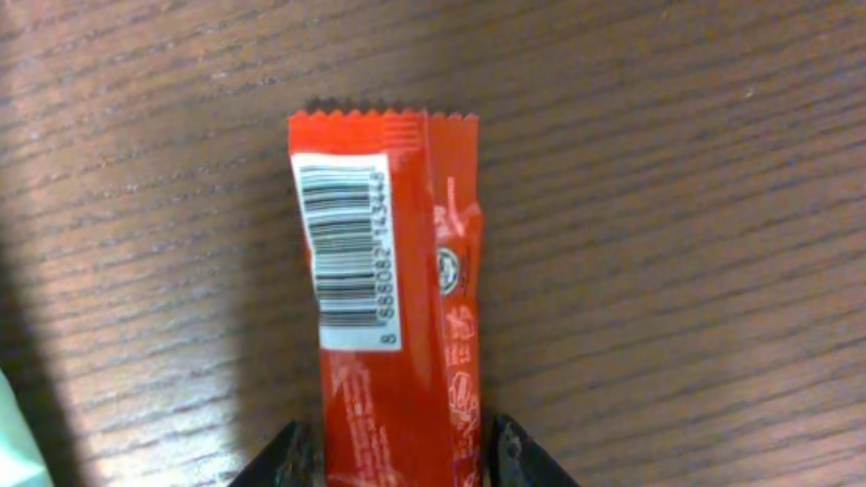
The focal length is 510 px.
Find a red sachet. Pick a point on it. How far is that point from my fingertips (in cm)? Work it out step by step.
Where the fingertips would meet: at (388, 464), depth ≈ 9.5 cm
Red sachet: at (386, 164), depth ≈ 8.3 cm
Ahead = object depth - fingertip depth = 8.3 - 9.5 = -1.2 cm
Right of the fingertips ≈ 0.0 cm
Down from the fingertips ≈ -5.4 cm
Distance = √(ahead² + right² + down²) = √((-1.2)² + 0.0² + (-5.4)²) = 5.5 cm
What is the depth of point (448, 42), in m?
0.091
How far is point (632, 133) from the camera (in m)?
0.093
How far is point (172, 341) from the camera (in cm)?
9.6
